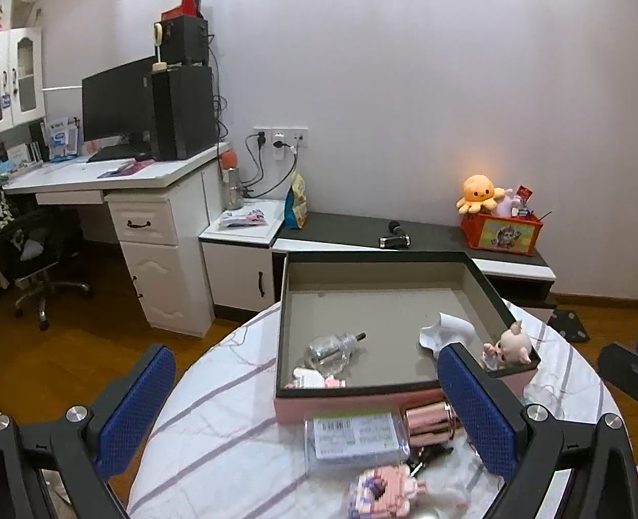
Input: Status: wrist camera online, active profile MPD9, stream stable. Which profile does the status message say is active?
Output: The active profile is MPD9.
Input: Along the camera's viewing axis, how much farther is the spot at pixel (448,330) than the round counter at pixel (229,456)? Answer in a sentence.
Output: The depth of the spot at pixel (448,330) minus the depth of the round counter at pixel (229,456) comes out to 8.4 cm.
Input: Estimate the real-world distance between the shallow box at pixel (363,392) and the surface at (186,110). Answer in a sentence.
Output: From the shallow box at pixel (363,392) to the surface at (186,110) it is 117.0 cm.
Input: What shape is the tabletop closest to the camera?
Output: The tabletop is round.
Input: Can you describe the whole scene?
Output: A marble-patterned table in the foreground holds an open box with a few small objects in and around it, with black and blue gripper fingers at the edges of the view. Behind it, a white desk with a monitor and black speakers stands on the left, and a low cabinet runs along a plain wall. The floor is brown and looks like wood.
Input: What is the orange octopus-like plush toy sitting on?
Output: A red box on the low cabinet
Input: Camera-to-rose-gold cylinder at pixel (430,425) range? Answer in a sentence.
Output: The photo places the rose-gold cylinder at pixel (430,425) at a depth of 23.8 cm.
